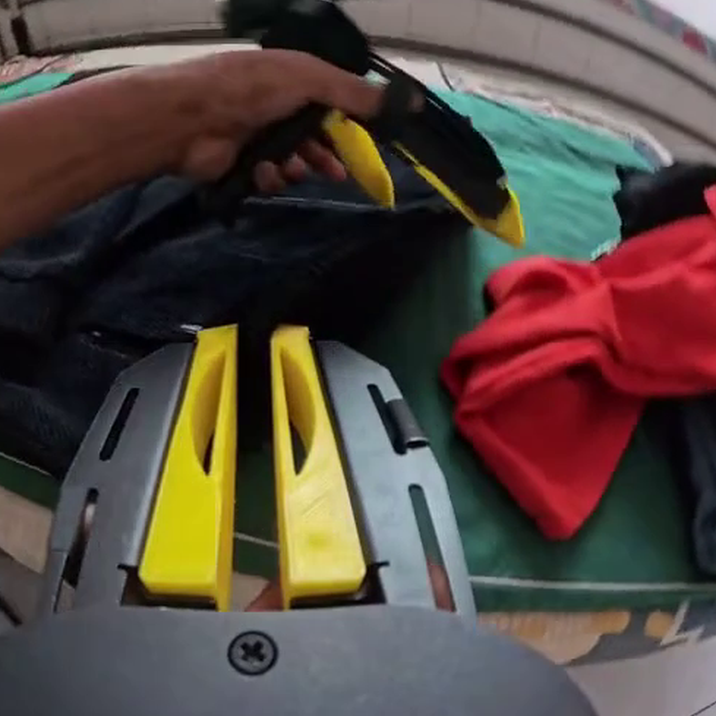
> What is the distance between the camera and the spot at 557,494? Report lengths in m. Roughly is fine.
About 0.30 m.
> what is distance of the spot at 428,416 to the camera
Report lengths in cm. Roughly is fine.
36 cm from the camera.
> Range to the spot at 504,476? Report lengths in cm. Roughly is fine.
Close to 32 cm.
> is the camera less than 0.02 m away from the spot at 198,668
Nope
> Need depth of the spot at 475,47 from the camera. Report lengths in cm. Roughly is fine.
Depth: 133 cm.
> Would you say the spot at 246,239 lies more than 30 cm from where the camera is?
Yep
